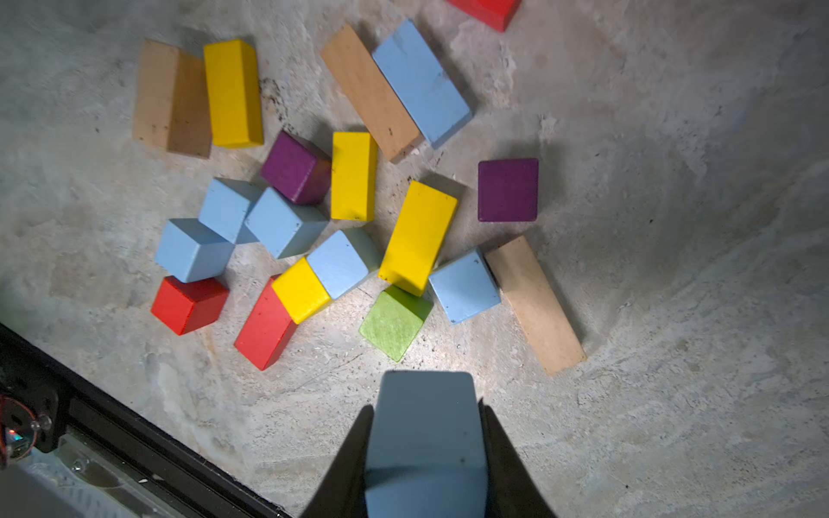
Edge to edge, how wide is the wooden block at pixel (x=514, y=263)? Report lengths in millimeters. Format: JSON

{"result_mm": 24}

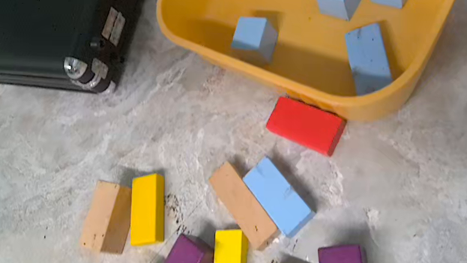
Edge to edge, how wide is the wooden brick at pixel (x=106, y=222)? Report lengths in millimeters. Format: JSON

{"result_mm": 40}

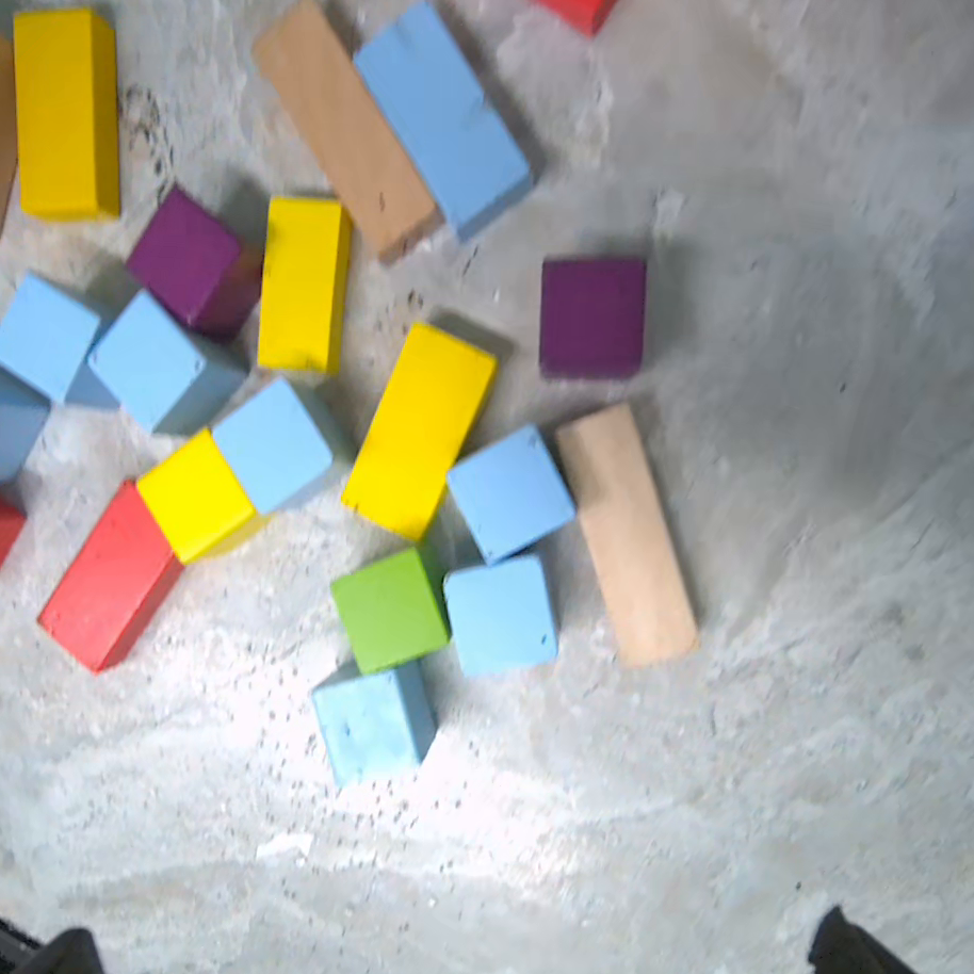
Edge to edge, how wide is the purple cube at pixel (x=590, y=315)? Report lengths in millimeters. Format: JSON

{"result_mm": 29}

